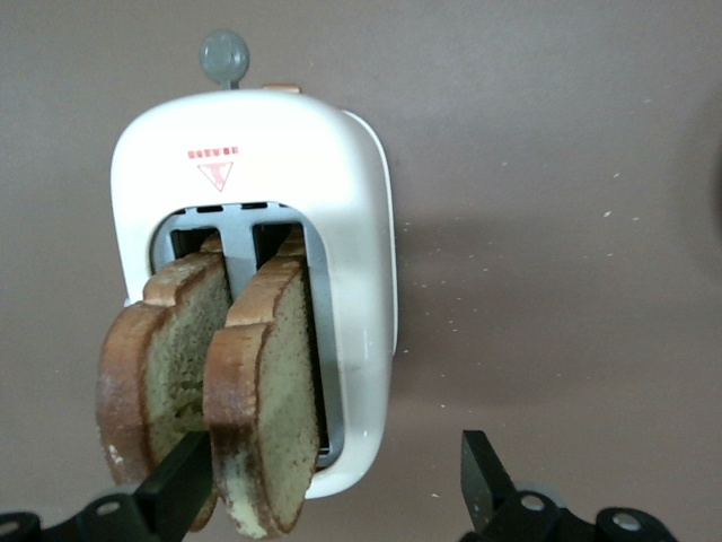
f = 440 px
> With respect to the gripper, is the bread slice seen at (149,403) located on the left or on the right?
left
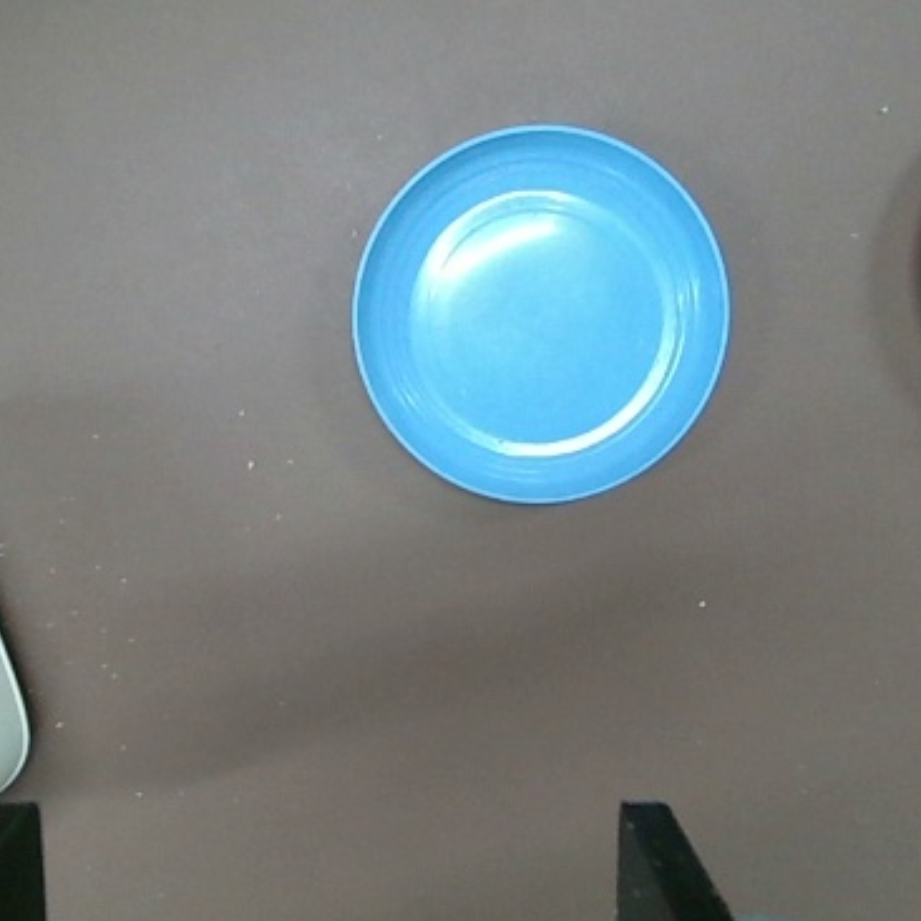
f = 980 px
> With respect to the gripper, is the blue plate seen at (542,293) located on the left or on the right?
right
